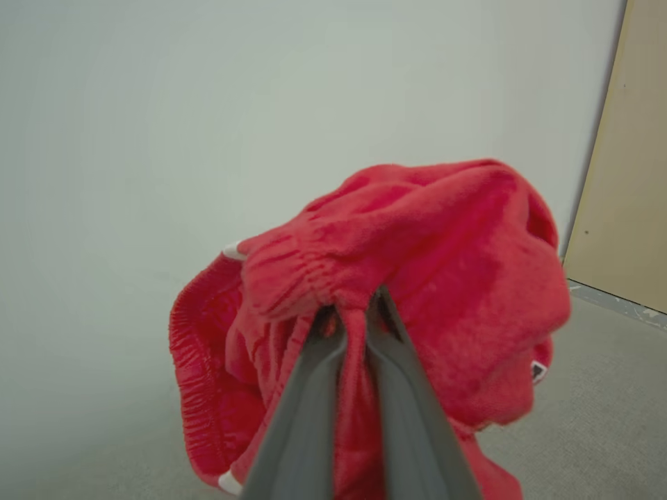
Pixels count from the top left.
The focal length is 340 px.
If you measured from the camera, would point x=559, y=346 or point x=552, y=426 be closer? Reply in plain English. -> The closer one is point x=552, y=426.
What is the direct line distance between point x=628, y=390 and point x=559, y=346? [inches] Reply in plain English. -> It's about 3.8 in.
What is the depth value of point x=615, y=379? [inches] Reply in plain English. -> Its depth is about 16.7 in.
